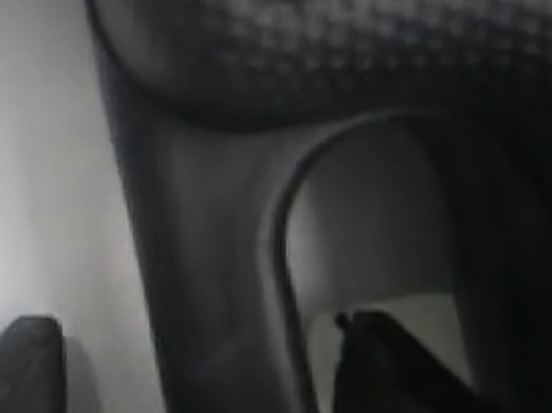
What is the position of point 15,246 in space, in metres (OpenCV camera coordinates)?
(-0.033, 0.005, 0.123)

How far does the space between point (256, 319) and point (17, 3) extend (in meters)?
0.06

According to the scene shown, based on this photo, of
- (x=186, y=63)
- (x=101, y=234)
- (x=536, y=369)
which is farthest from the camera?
(x=101, y=234)

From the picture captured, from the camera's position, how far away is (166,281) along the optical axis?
0.303 ft

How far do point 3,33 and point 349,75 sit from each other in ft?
0.20

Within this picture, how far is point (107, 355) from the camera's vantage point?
12.6 cm

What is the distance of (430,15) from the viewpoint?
75mm

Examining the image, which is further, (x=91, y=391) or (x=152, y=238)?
(x=91, y=391)

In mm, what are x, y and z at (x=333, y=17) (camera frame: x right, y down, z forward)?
(4, -14, 74)

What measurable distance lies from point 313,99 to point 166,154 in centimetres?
1.7

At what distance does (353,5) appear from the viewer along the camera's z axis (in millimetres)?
74

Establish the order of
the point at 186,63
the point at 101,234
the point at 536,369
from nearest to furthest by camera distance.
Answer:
the point at 186,63
the point at 536,369
the point at 101,234

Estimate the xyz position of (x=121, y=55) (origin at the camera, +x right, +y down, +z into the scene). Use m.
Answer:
(-0.013, -0.013, 0.083)

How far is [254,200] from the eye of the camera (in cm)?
9.1

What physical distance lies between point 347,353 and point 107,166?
0.04m

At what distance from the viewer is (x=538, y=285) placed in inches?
3.93

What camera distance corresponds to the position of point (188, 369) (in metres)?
0.09

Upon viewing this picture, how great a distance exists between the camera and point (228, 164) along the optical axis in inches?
3.53

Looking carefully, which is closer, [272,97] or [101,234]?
[272,97]

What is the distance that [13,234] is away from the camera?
123 mm

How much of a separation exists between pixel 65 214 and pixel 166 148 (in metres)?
0.04
